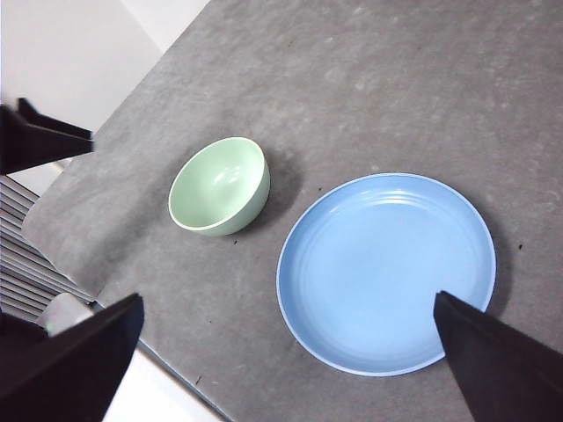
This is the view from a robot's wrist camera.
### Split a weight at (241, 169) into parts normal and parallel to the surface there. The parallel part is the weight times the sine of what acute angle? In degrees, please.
47 deg

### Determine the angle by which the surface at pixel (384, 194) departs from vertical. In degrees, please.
56 deg

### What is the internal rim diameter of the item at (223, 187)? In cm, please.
13.4 cm

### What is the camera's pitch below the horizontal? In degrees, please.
48 deg

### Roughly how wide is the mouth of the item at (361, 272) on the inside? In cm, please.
18.7 cm

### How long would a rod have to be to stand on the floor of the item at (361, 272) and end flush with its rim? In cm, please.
2.1 cm

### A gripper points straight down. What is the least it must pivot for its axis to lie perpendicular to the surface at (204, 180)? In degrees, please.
54 deg

